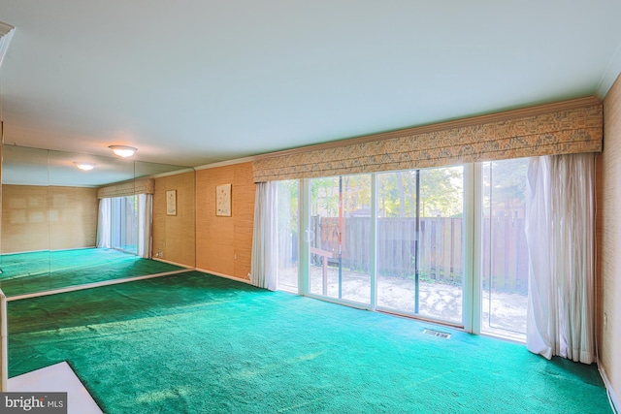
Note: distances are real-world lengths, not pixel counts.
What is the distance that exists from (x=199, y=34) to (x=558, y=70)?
2.48 metres

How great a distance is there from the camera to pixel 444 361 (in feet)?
8.95

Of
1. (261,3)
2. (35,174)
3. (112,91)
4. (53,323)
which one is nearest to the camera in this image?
(261,3)

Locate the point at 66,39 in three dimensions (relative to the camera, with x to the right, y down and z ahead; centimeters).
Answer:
(-146, -101, 175)

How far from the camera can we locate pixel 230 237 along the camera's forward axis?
6039 millimetres

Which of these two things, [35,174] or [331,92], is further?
[35,174]

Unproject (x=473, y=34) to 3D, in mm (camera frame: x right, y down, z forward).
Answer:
(947, -1000, 1689)

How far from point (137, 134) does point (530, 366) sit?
16.9ft

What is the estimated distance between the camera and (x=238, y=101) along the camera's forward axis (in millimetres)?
2766

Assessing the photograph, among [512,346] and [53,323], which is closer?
[512,346]

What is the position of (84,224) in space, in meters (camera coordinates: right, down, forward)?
(-4.44, 0.34, 5.75)

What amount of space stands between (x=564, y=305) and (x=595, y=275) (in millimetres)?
375

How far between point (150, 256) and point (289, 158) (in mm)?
4229

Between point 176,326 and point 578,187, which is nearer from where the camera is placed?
point 578,187

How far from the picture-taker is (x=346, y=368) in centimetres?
260

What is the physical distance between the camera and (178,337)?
10.6ft

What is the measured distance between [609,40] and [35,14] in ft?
10.5

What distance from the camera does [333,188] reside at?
4.67 metres

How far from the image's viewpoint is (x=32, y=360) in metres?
2.71

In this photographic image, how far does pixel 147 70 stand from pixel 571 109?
3.63 meters

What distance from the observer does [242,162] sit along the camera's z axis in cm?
579

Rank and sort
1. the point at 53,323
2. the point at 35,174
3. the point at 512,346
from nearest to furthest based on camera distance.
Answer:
the point at 512,346 → the point at 53,323 → the point at 35,174

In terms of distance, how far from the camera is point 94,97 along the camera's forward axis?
266 cm
